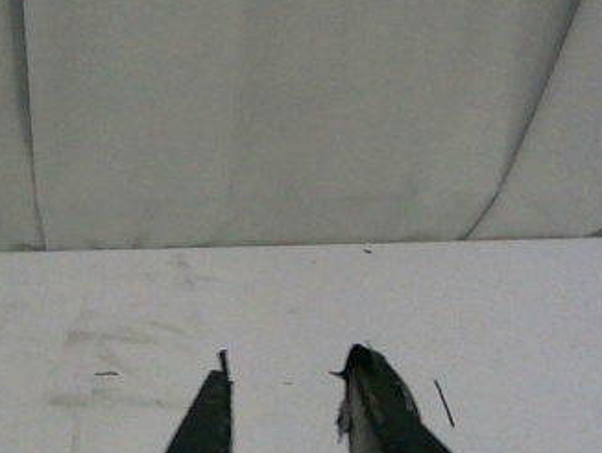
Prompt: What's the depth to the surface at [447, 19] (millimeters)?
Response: 466 millimeters

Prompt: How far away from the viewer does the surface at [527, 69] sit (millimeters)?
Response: 506 millimeters

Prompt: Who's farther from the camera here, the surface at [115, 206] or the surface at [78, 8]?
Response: the surface at [115, 206]

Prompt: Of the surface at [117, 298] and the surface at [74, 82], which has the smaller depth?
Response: the surface at [74, 82]

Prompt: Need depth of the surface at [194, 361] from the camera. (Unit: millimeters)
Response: 477 millimeters

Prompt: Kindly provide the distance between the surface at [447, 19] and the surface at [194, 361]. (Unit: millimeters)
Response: 268 millimeters

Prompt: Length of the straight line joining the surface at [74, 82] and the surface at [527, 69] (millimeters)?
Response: 295 millimeters

